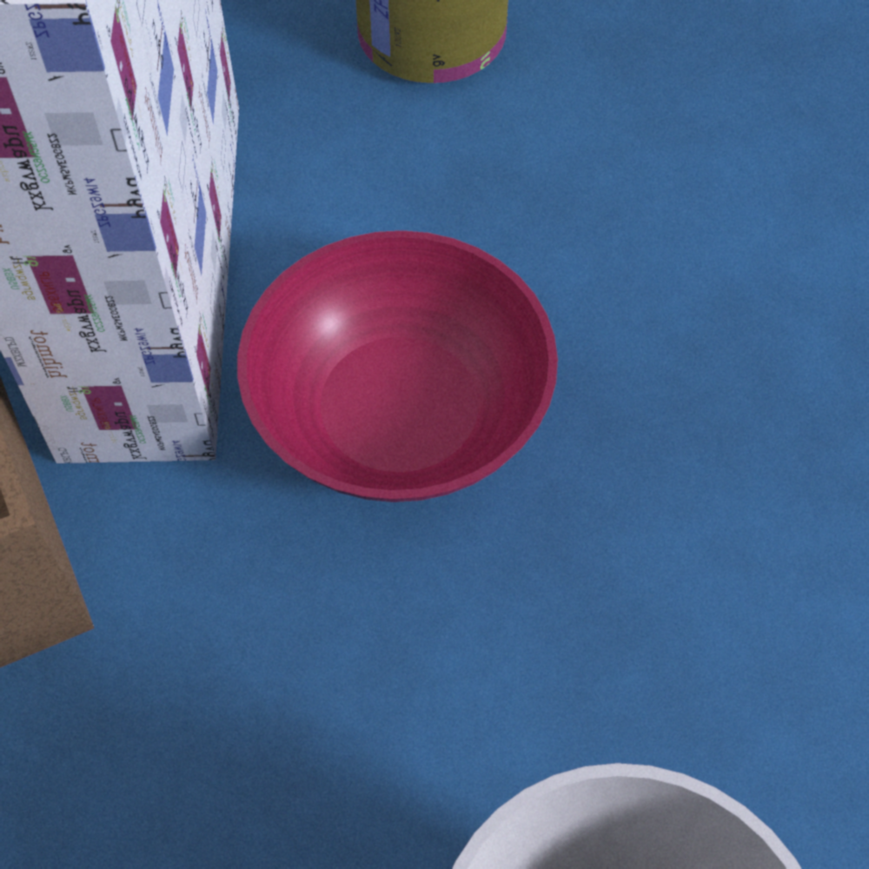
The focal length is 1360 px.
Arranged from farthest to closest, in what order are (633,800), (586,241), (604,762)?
(586,241) > (604,762) > (633,800)

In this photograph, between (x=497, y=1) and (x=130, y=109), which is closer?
(x=130, y=109)

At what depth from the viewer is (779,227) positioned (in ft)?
1.69

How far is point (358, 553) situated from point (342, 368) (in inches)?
2.78

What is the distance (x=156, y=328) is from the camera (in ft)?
1.30

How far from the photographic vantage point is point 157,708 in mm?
421

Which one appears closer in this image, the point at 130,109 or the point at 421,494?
the point at 130,109

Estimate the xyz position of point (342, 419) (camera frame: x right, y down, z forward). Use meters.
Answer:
(-0.032, -0.005, 0.469)

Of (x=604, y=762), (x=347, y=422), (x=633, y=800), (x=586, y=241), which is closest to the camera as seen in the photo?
(x=633, y=800)

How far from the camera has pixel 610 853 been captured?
1.163 ft

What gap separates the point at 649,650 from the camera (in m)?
0.43

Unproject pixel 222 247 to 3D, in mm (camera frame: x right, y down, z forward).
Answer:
(-77, -68, 490)

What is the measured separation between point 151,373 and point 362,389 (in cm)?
8.5

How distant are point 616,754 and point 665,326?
0.16 meters

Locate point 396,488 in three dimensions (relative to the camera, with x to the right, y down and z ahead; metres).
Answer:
(-0.012, 0.018, 0.445)

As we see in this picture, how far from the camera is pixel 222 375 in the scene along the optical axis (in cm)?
48.2

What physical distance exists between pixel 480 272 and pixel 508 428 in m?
0.06

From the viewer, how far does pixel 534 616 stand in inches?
17.17

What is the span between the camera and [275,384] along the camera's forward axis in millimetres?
461

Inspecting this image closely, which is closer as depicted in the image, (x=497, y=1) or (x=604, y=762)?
(x=604, y=762)

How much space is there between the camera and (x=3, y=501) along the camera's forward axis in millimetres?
454

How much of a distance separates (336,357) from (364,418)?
1.05 inches

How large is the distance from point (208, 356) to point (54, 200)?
0.379ft
